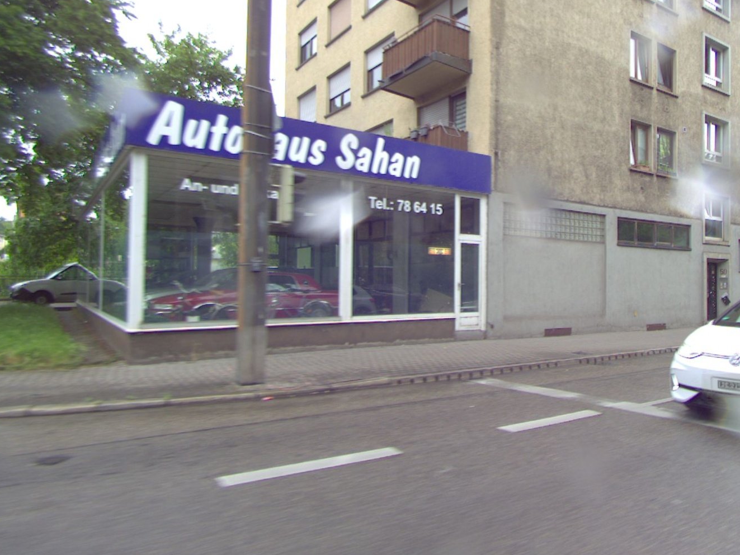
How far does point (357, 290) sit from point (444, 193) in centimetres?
701

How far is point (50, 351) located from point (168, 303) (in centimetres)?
206

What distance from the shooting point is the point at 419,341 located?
41.6ft

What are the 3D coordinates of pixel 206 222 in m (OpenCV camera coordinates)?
(-5.73, -1.89, 20.36)

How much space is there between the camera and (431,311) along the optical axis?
48.8 feet

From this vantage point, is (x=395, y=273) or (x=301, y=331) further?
(x=395, y=273)

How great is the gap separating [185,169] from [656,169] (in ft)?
47.8

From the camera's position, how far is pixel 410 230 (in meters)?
16.9

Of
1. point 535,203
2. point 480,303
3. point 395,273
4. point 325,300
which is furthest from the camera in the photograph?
point 395,273

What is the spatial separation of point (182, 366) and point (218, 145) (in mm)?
3780

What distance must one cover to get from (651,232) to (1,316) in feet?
62.6

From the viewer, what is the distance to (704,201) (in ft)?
67.5

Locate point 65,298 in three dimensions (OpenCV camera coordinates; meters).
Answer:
(-11.78, 0.76, 23.10)

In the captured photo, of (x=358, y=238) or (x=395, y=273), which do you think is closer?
(x=395, y=273)

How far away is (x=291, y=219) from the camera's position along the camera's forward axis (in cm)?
867

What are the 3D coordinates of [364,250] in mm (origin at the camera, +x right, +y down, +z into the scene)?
(-151, -930, 20148)

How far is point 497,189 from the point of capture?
13878 mm

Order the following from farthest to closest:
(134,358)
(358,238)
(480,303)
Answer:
1. (358,238)
2. (480,303)
3. (134,358)

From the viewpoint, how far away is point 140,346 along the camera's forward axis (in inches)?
387

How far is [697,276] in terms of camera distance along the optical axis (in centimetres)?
1857

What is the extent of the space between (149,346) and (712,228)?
65.8 feet

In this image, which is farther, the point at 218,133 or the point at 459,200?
the point at 459,200

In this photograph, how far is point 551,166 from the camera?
14.9 meters
